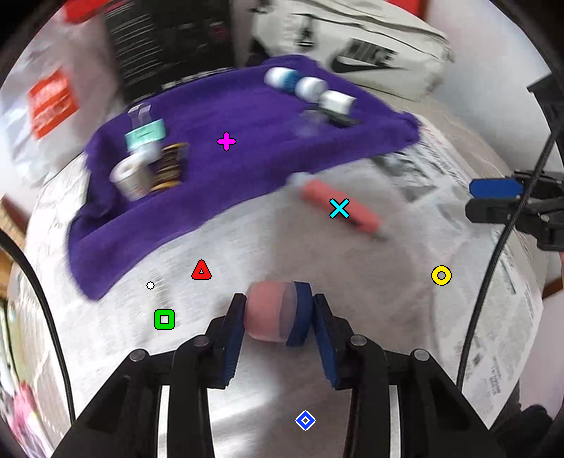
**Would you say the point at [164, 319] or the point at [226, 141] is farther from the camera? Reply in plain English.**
The point at [226, 141] is the more distant one.

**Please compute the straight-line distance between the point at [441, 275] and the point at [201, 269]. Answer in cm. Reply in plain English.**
roughly 18.3 cm

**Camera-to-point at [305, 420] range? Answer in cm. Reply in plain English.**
9.4 cm, roughly.

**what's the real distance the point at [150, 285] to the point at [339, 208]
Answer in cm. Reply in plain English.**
Just about 14.9 cm.

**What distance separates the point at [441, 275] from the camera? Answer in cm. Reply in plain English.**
Depth: 13.5 cm.

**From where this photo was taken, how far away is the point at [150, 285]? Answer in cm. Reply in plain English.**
Approximately 13.5 cm.

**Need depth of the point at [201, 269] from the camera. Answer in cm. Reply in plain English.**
Roughly 14.2 cm from the viewpoint.

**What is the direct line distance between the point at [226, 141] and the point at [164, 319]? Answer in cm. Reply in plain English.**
Looks like 17.1 cm.

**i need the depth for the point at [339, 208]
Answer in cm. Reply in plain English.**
15.4 cm or so.

